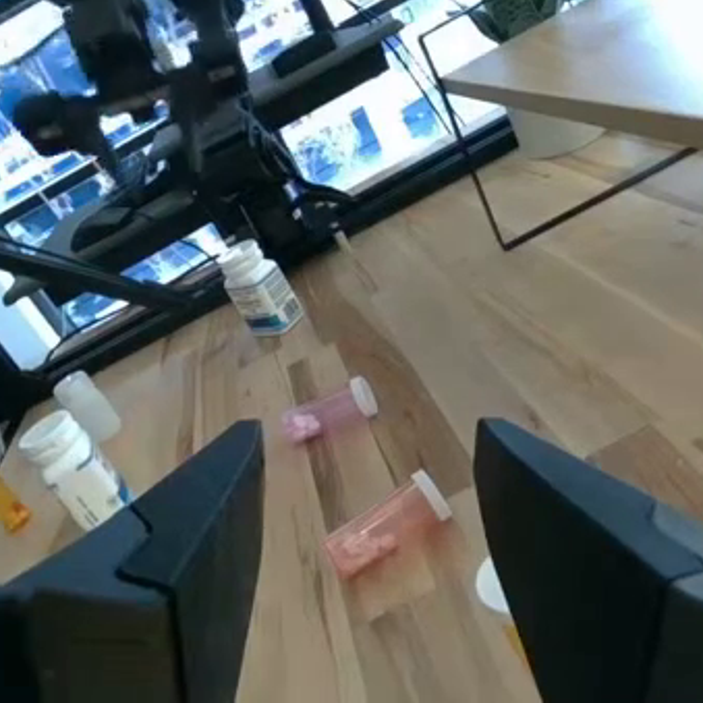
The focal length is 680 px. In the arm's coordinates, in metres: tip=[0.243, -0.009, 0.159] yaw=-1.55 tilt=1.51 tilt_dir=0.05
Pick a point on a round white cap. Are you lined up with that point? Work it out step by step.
Round white cap: pixel (424, 484)
Spot straight below the gripper: below the image
Offset right in the image ≈ -0.026 m
Offset up in the image ≈ 0.185 m
Image right, in the arm's axes = (cos(yaw), sin(yaw)) = (cos(-1.55), sin(-1.55)) = (0.021, -1.000)
Image up, in the arm's axes = (-sin(yaw), cos(yaw)) = (1.000, 0.021)
Move = offset right × image right + offset up × image up = -0.026 × (0.021, -1.000) + 0.185 × (1.000, 0.021) = (0.184, 0.030) m
Target = tip + move = (0.243, -0.009) + (0.184, 0.030) = (0.427, 0.021) m
Length of the move = √(0.184² + 0.030²) = 0.186 m
Lined up (within 0.02 m)? 0.186 ≥ 0.02, so no
